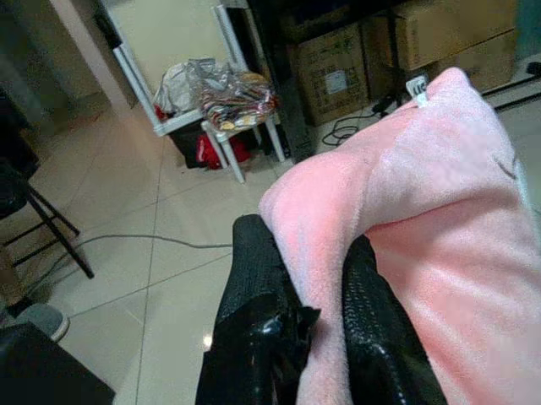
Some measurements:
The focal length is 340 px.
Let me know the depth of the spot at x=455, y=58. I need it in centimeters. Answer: Approximately 133.3cm.
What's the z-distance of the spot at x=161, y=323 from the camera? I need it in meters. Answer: Approximately 0.990m.
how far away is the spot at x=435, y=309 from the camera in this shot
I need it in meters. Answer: Approximately 0.107m.
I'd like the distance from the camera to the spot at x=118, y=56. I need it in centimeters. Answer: Approximately 144.2cm.
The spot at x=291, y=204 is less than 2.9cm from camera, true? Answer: No.
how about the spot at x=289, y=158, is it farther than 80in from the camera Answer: No.
